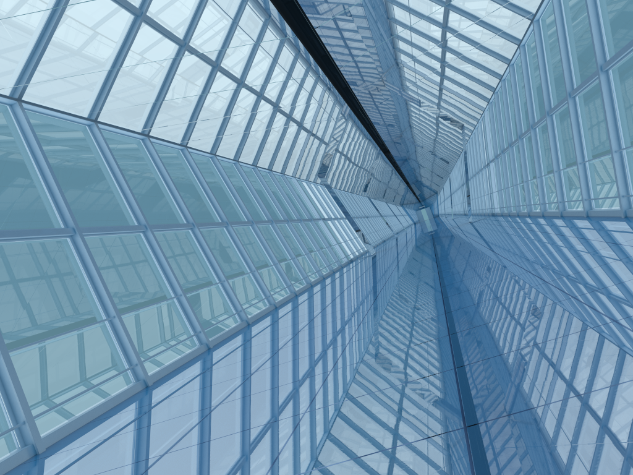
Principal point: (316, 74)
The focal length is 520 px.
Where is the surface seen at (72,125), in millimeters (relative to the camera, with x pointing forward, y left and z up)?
(43337, 20193, -4265)

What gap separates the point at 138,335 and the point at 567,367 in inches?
1450

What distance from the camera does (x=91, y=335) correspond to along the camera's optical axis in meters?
36.2

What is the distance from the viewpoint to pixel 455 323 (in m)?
4.51

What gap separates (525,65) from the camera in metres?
14.6

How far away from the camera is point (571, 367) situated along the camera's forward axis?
2664mm

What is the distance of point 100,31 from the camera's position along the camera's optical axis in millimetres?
6020

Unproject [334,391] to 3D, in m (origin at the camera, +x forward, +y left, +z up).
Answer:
(3.67, -0.12, -2.22)

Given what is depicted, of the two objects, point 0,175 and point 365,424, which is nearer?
point 365,424

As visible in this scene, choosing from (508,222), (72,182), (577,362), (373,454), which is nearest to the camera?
(373,454)

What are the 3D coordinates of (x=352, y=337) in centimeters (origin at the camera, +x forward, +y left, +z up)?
(545, -38, -274)

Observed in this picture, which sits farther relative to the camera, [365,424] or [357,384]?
[357,384]

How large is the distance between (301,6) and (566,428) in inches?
187

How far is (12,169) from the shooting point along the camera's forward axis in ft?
144

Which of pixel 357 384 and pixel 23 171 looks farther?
pixel 23 171

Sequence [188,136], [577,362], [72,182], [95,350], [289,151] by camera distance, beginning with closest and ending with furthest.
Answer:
[577,362], [188,136], [289,151], [95,350], [72,182]

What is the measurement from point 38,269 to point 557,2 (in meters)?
42.5

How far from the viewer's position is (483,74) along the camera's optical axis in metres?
15.9

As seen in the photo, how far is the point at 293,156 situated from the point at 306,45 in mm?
10863

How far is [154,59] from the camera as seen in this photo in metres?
7.09

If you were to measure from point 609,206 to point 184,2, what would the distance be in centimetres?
2275

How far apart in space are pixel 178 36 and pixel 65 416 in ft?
137

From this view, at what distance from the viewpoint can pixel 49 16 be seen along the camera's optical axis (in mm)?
5493
